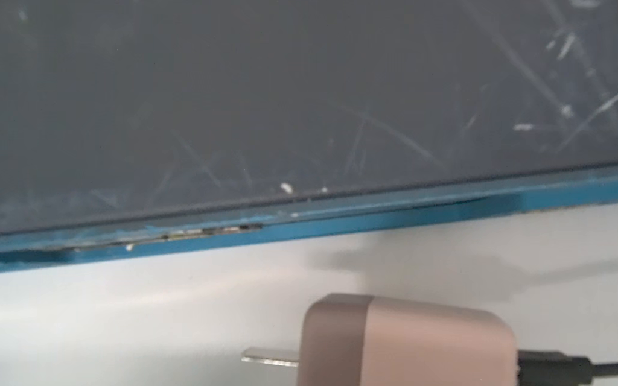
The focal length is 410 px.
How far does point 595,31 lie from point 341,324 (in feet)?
0.25

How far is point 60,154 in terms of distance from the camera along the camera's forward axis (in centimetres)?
10.3

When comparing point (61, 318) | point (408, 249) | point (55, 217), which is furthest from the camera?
point (61, 318)

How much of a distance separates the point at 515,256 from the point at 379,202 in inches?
2.27

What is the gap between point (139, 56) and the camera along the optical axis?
0.10 metres

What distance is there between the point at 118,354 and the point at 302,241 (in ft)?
0.22

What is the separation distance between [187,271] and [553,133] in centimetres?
11.3

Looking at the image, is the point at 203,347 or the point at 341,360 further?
the point at 203,347

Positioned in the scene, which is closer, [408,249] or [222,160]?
[222,160]

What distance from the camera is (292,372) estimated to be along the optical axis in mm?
126

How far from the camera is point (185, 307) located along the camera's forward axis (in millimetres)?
137

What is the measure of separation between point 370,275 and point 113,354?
8.4 centimetres

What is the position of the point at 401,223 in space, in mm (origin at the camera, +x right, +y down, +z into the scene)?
(28, 9, 119)

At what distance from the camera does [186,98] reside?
0.10 metres

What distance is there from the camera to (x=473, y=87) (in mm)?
81

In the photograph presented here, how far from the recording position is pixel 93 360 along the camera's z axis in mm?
142

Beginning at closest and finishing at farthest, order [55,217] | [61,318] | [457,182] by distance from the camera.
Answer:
1. [457,182]
2. [55,217]
3. [61,318]

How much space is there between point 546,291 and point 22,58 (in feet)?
0.47

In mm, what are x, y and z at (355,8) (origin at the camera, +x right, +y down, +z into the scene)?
(11, -37, 90)

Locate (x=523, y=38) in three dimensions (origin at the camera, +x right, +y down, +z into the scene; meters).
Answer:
(0.045, -0.030, 0.079)

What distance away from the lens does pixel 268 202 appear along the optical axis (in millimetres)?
89

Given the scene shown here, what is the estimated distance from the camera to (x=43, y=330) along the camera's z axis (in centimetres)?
14.8

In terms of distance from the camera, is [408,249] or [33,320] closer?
[408,249]
